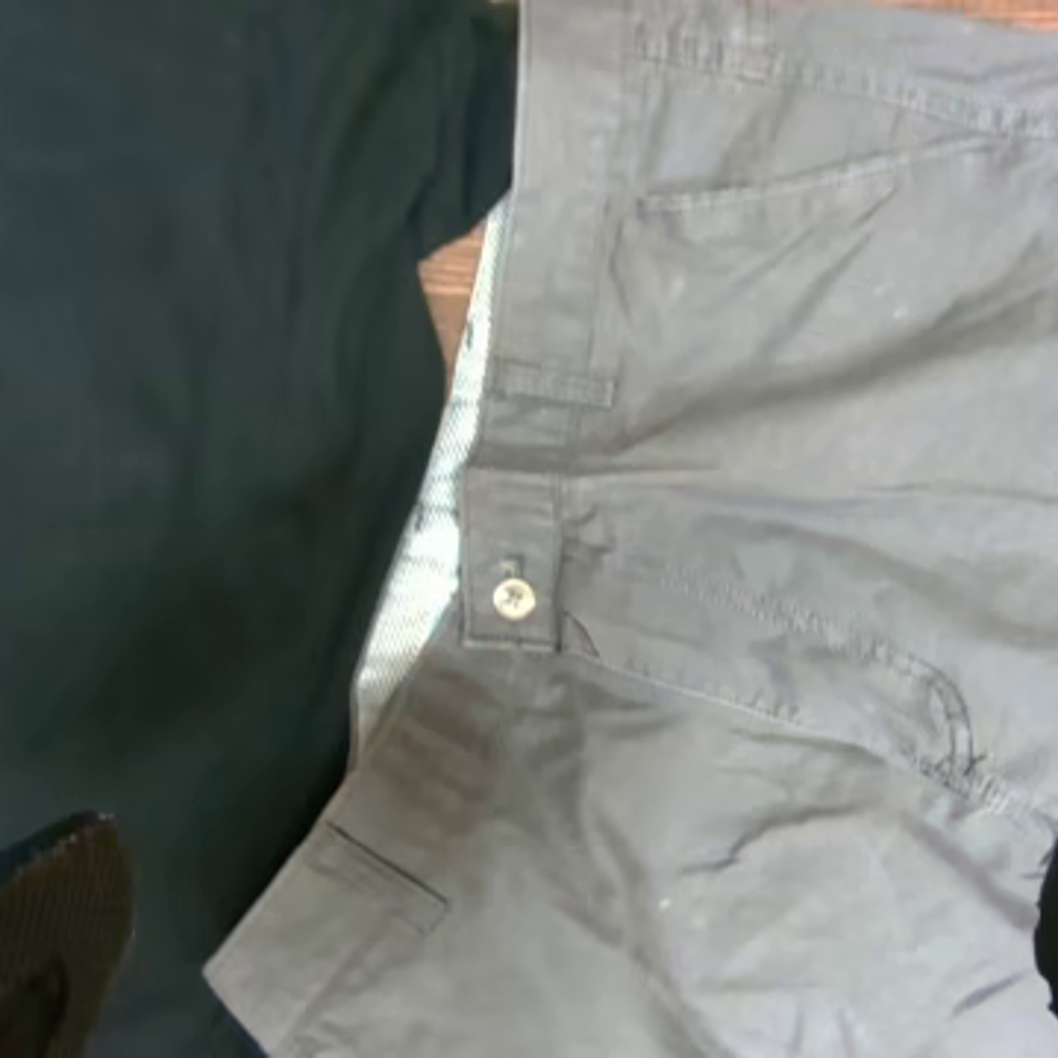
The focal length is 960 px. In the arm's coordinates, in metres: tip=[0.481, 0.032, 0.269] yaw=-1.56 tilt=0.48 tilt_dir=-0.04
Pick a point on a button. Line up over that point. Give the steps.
Button: pixel (512, 598)
Going straight down, the gripper lands at: (569, 638)
Offset right in the picture ≈ -0.022 m
Offset up in the picture ≈ 0.015 m
Picture right, in the arm's axes = (cos(yaw), sin(yaw)) = (cos(-1.56), sin(-1.56)) = (0.011, -1.000)
Picture up, in the arm's axes = (-sin(yaw), cos(yaw)) = (1.000, 0.011)
Move = offset right · picture right + offset up · picture up = -0.022 · (0.011, -1.000) + 0.015 · (1.000, 0.011) = (0.015, 0.022) m
New position = tip + move = (0.481, 0.032) + (0.015, 0.022) = (0.496, 0.054) m
Distance to move = √(0.015² + 0.022²) = 0.027 m
Lined up before the move (within 0.02 m)? 0.027 ≥ 0.02, so no
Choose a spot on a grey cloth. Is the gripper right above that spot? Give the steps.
Grey cloth: pixel (988, 471)
Going straight down, the gripper lands at: (569, 638)
Offset right in the picture ≈ 0.165 m
Offset up in the picture ≈ 0.066 m
Picture right, in the arm's axes = (cos(yaw), sin(yaw)) = (cos(-1.56), sin(-1.56)) = (0.011, -1.000)
Picture up, in the arm's axes = (-sin(yaw), cos(yaw)) = (1.000, 0.011)
Move = offset right · picture right + offset up · picture up = 0.165 · (0.011, -1.000) + 0.066 · (1.000, 0.011) = (0.068, -0.164) m
New position = tip + move = (0.481, 0.032) + (0.068, -0.164) = (0.549, -0.132) m
Distance to move = √(0.068² + (-0.164)²) = 0.178 m
Lined up (within 0.02 m)? 0.178 ≥ 0.02, so no
